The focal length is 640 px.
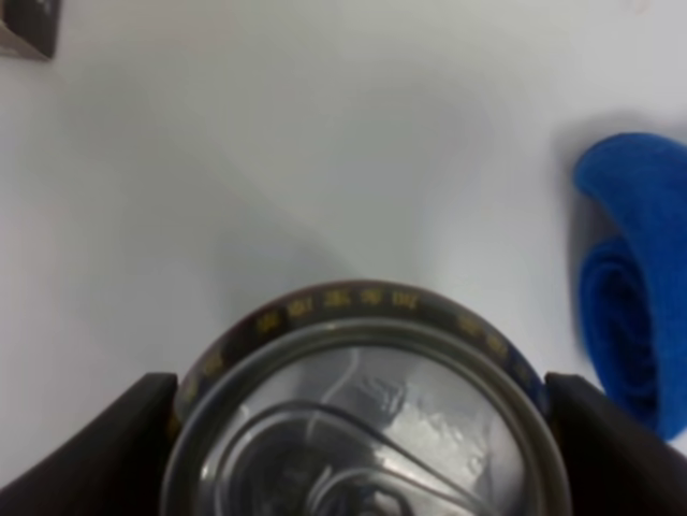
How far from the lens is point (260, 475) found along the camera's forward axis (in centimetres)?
9.3

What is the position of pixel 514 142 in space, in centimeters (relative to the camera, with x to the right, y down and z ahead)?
(5.5, -3.8, 20.4)

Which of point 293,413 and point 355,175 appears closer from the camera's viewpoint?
point 293,413

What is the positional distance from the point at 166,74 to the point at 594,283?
14.2 cm

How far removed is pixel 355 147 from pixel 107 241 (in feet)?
0.26

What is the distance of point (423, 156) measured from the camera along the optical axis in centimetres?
20.2

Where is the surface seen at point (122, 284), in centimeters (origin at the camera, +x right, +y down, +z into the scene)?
(-6.5, 0.7, 19.5)

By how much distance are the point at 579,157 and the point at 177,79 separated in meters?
0.13

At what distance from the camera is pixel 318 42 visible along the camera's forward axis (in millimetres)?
201

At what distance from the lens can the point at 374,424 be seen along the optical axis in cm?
9.3

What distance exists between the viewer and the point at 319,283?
20.2 centimetres

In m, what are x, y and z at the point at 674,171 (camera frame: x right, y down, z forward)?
(0.086, -0.023, 0.169)

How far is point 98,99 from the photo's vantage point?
0.20m

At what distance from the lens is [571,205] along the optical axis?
20.4 centimetres

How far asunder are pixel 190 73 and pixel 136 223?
4.8cm

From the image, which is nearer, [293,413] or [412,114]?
[293,413]

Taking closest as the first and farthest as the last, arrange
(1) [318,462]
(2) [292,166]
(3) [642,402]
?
(1) [318,462], (3) [642,402], (2) [292,166]

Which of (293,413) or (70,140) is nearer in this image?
(293,413)

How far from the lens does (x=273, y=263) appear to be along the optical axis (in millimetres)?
198

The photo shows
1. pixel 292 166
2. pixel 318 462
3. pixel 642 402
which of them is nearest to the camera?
pixel 318 462

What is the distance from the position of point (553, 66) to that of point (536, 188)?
0.128 ft

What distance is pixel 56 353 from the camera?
7.62 inches

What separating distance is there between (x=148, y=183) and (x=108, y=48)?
0.04 metres
